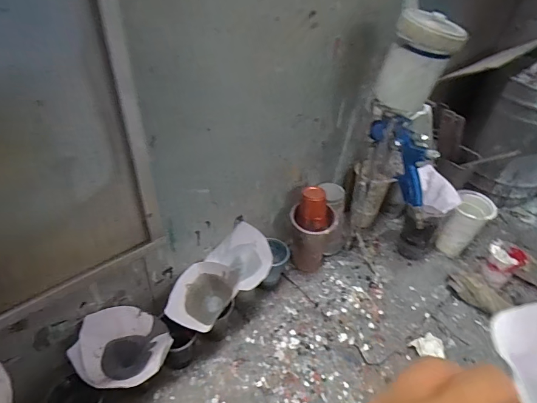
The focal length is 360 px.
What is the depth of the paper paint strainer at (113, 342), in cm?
54.5
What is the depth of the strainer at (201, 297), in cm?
61.8
